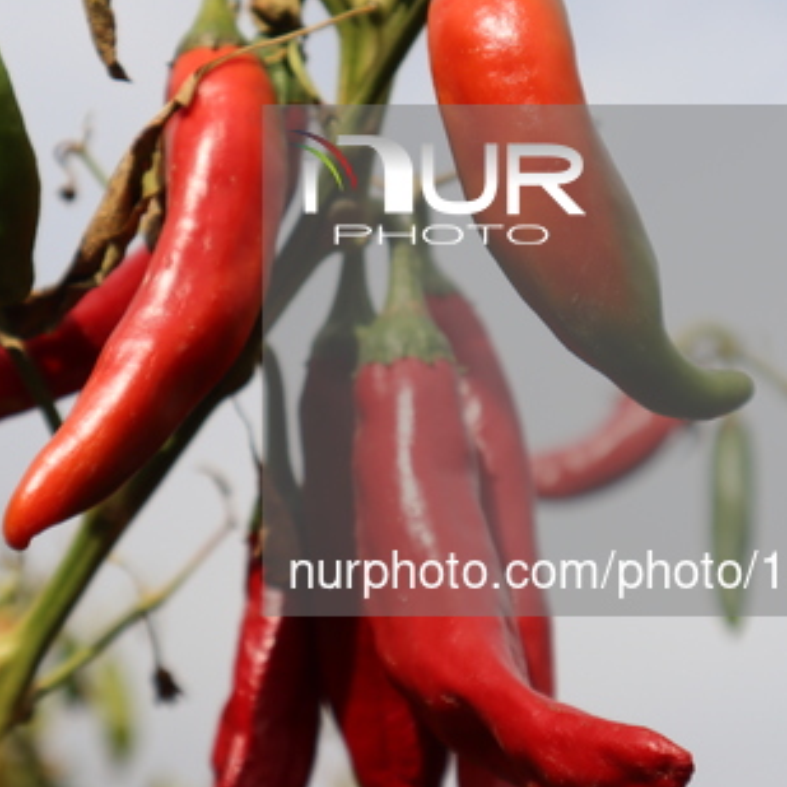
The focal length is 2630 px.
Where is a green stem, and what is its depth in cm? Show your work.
Pixel: (126, 622)
Endpoints: (34, 699), (225, 536)
Size in the image = sqrt((225 - 34)^2 + (699 - 536)^2) = 251 px
Physical size: about 5.3 cm
Distance = focal length * physical size / size in the image = 2630 * 5.3 / 251 = 55.5 cm
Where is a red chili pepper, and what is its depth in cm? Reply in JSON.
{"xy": [177, 286], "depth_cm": 46.5}
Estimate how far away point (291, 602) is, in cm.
53.1
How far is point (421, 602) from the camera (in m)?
0.492
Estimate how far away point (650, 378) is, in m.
0.465
